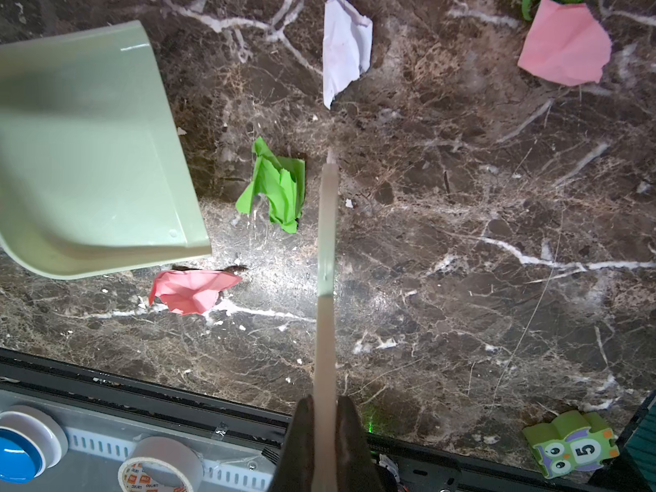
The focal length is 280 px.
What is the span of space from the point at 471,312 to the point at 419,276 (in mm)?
59

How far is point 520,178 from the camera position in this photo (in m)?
0.222

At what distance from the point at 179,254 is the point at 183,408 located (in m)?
0.198

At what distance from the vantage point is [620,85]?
0.202 meters

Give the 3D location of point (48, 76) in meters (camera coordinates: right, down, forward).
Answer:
(-0.179, -0.101, 0.176)

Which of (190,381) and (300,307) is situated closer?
(300,307)

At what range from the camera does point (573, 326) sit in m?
0.252

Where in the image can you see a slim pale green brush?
(325, 255)

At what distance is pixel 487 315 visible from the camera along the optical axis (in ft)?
0.835

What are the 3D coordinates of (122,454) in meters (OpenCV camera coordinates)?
(-0.260, 0.246, 0.333)

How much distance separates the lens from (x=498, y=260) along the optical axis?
240mm

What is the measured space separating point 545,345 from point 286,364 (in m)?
0.249

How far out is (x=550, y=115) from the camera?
20.9 cm

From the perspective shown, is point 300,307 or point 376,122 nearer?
point 376,122

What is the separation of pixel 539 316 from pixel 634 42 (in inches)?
7.72

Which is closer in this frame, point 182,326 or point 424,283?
point 424,283

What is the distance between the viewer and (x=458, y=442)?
29.7cm

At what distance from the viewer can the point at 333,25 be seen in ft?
0.652
